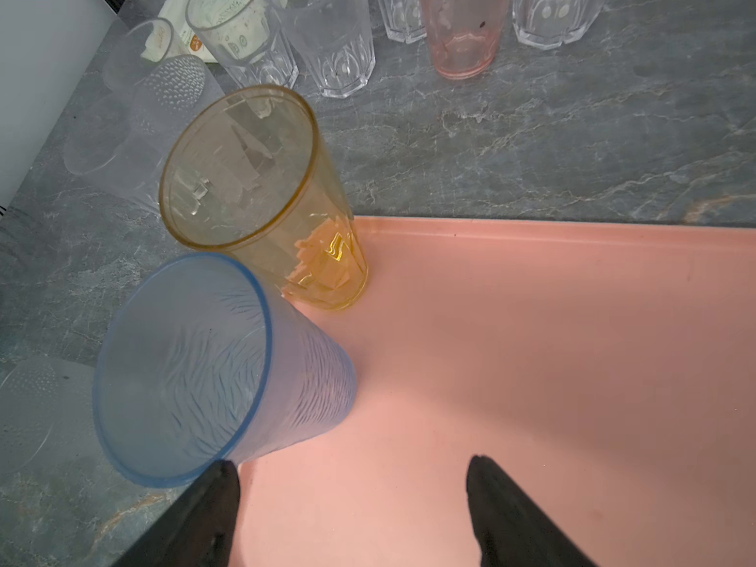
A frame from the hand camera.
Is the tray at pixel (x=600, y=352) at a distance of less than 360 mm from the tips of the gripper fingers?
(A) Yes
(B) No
(A)
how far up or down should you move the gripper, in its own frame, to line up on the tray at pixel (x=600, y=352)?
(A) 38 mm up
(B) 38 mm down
(B)
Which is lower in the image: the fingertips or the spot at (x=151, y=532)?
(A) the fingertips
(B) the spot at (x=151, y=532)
(B)
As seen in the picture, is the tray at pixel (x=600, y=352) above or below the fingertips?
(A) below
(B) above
(B)
